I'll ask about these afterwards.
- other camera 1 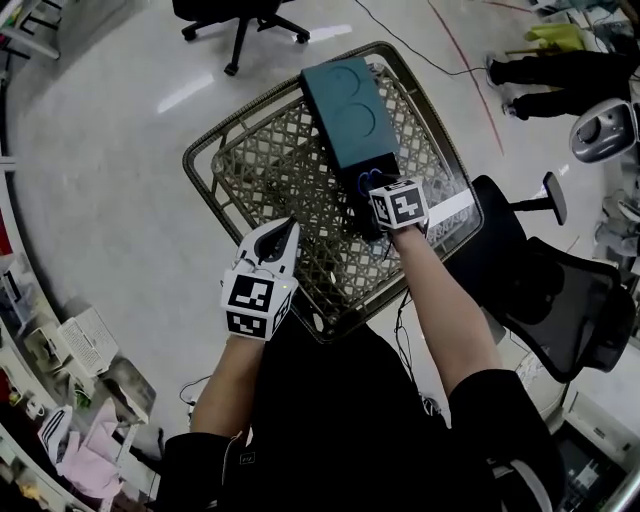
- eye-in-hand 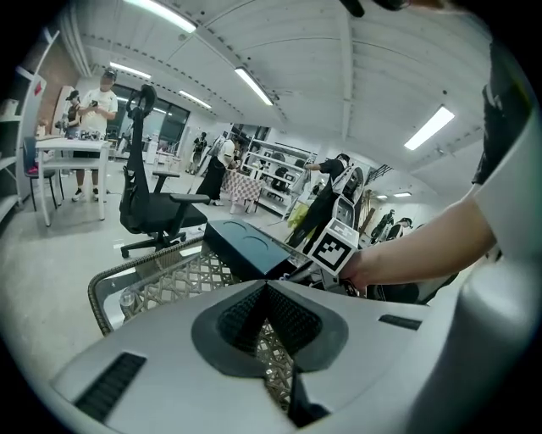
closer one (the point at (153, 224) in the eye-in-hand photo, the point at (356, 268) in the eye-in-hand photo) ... the point at (356, 268) in the eye-in-hand photo
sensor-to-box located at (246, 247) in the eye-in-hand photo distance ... 342 mm
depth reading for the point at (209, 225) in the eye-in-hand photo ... 366 mm
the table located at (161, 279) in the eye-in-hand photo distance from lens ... 219 mm
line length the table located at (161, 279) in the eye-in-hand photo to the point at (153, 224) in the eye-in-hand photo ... 578 mm
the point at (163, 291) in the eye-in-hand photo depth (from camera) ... 202 mm
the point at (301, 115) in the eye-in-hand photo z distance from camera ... 2971 mm
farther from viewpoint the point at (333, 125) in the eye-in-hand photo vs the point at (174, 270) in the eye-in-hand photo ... the point at (333, 125) in the eye-in-hand photo
